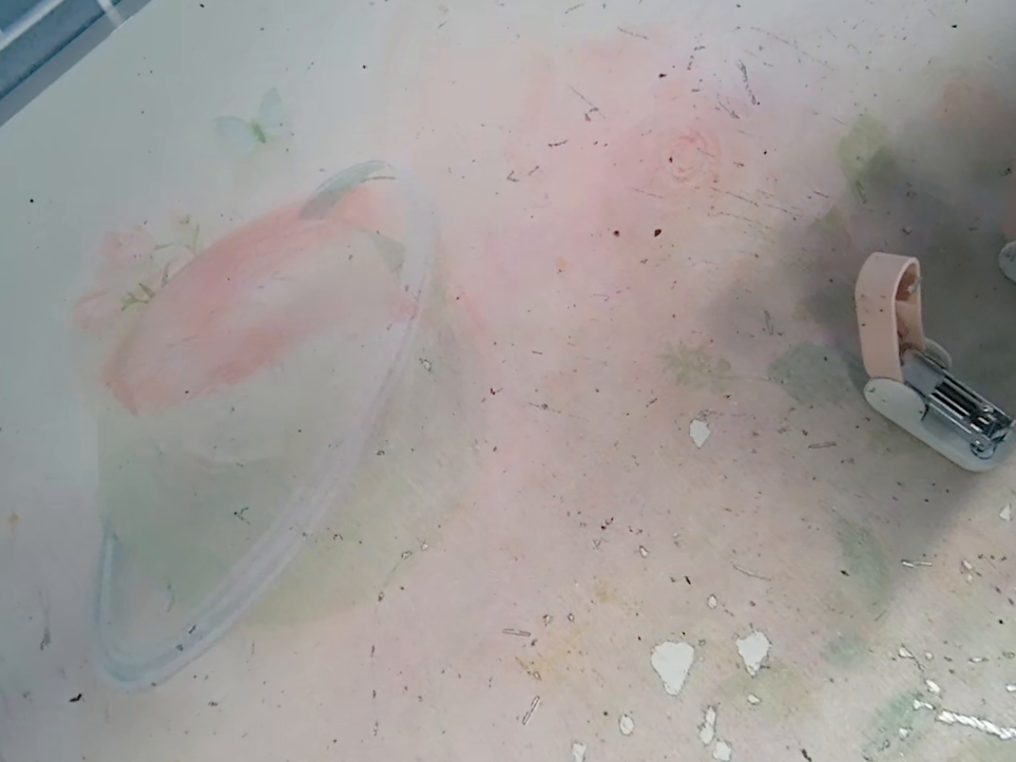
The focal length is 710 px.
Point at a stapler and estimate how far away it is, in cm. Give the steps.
Pixel: (917, 392)
Opposite edges: (868, 400), (946, 352)
Span in pixels = sqrt((946 - 868)^2 + (400 - 352)^2) = 92 px
Actual span ≈ 3.9 cm
Depth = focal length * actual span / span in pixels = 710 * 3.9 / 92 = 30.1 cm
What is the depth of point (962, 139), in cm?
36.8
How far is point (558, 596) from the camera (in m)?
0.32
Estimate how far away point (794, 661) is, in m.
0.31
